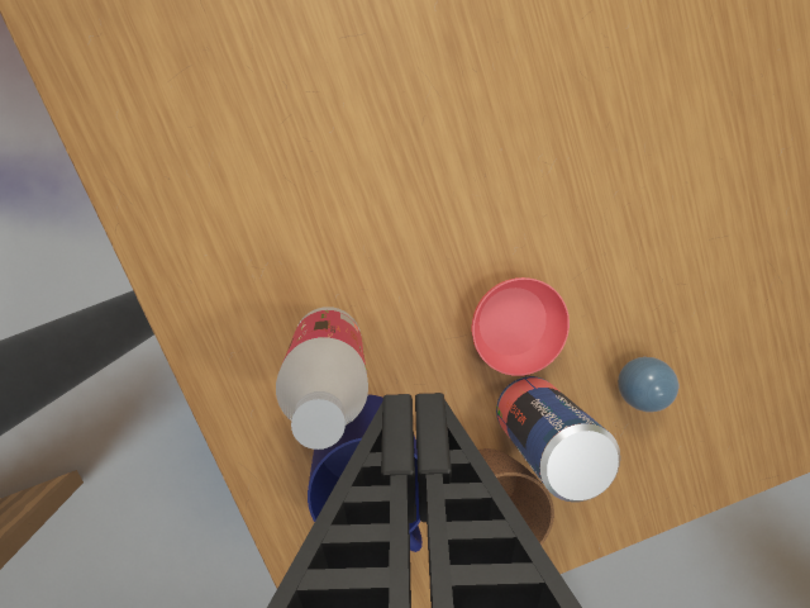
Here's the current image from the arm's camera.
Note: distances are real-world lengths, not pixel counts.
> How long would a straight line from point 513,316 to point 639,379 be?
0.131 m
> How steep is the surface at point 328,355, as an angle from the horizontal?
65 degrees
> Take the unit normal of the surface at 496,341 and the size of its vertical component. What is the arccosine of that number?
0 degrees
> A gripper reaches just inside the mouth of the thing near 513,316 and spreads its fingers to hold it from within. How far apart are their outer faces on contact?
0.089 m
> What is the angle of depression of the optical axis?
77 degrees
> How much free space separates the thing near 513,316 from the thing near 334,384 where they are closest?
0.100 m
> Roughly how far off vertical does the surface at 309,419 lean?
90 degrees
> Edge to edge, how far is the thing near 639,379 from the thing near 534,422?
0.055 m
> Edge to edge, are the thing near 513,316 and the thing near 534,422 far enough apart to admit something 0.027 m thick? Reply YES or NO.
NO
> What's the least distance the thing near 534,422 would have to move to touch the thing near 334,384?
0.146 m
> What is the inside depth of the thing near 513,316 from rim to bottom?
0.024 m
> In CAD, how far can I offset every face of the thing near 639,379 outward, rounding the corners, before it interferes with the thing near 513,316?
0.072 m
